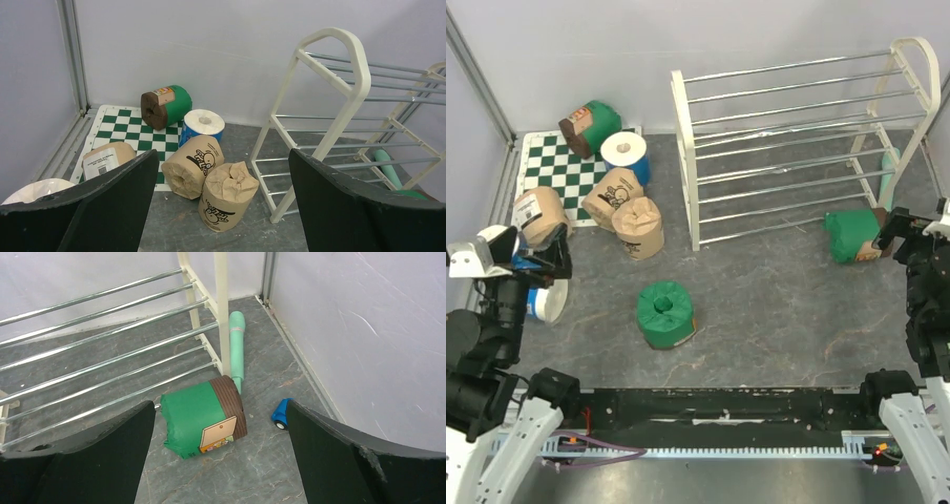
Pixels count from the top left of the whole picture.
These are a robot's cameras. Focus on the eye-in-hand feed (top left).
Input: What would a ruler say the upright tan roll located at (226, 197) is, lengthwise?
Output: Best guess, 0.159 m.
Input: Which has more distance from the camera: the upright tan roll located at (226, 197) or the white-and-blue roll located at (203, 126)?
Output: The white-and-blue roll, I'd say.
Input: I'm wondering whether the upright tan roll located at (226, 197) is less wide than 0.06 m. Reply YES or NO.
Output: NO.
